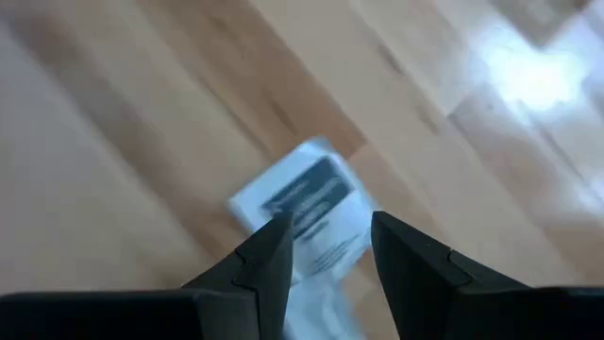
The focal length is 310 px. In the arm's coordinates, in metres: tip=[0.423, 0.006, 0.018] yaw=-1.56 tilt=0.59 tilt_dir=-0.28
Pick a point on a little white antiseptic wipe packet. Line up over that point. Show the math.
Little white antiseptic wipe packet: at (309, 187)
Going straight down, the gripper lands at: (321, 224)
Gap right in the image ≈ -0.006 m
Gap up in the image ≈ 0.016 m
Image right, in the arm's axes = (cos(yaw), sin(yaw)) = (cos(-1.56), sin(-1.56)) = (0.011, -1.000)
Image up, in the arm's axes = (-sin(yaw), cos(yaw)) = (1.000, 0.011)
Move = gap right × image right + gap up × image up = -0.006 × (0.011, -1.000) + 0.016 × (1.000, 0.011) = (0.016, 0.006) m
Goal = tip + move = (0.423, 0.006) + (0.016, 0.006) = (0.439, 0.012) m
Length of the move = √(0.016² + 0.006²) = 0.017 m
Already lined up (within 0.02 m)? 0.017 < 0.02, so yes
